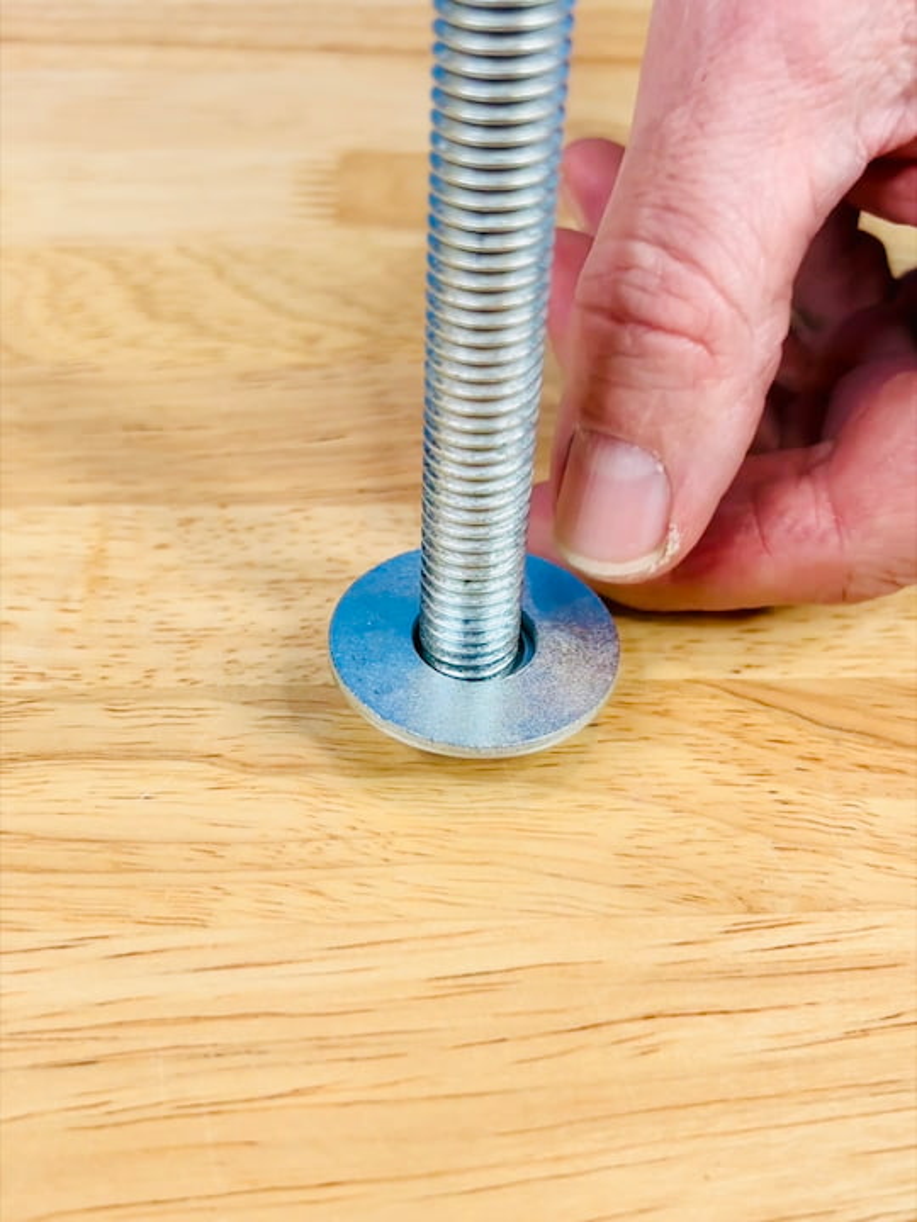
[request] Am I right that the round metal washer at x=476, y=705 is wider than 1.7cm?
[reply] Yes
